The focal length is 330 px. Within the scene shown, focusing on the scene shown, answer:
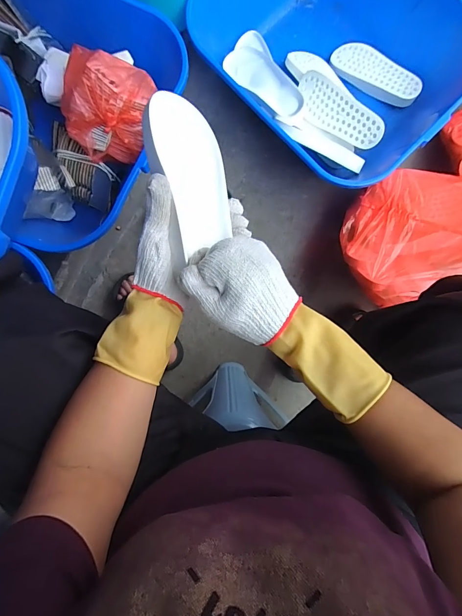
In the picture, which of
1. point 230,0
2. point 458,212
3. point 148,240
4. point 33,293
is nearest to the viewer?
point 148,240

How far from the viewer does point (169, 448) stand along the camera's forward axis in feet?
1.342

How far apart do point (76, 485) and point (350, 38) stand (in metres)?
1.161

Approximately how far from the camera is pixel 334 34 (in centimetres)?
89.1

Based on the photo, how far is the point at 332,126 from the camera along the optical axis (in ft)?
2.738

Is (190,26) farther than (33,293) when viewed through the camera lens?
Yes

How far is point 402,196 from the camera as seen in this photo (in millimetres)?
733

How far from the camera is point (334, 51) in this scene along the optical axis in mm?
883

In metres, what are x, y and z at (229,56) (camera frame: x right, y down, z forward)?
(-0.003, -0.647, 0.843)

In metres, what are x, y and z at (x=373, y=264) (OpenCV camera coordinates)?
(0.298, -0.092, 0.687)

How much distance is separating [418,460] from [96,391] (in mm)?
314

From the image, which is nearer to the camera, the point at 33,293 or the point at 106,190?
the point at 33,293

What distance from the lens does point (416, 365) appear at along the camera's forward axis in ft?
1.371

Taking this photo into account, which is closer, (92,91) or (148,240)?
(148,240)

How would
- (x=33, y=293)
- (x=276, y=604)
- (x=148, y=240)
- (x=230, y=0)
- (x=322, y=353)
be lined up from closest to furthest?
(x=276, y=604) → (x=322, y=353) → (x=148, y=240) → (x=33, y=293) → (x=230, y=0)

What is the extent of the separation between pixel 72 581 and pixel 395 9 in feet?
4.002

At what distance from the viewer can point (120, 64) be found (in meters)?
0.626

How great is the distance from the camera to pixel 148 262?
38.8 centimetres

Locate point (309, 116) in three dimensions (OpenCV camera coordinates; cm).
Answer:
(20.2, -49.4, 84.4)

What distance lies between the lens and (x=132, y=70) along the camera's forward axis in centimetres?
63.0

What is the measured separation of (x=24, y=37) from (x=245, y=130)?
53.0 cm

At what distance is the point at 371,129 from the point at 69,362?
0.837 m

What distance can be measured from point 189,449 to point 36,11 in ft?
3.071
